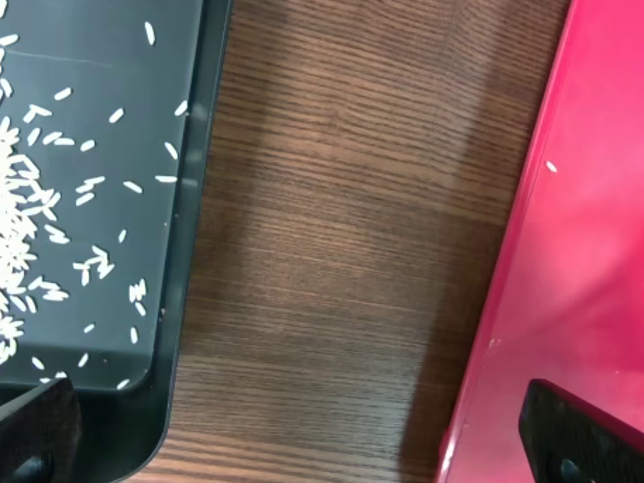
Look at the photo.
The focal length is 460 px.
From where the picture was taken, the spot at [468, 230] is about 20.0 centimetres away.
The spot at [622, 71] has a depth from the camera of 19.4 centimetres.
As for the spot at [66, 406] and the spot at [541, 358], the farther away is the spot at [541, 358].
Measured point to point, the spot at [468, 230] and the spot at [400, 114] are 5.8 centimetres apart.
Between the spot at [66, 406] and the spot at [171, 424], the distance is 11.2 centimetres.
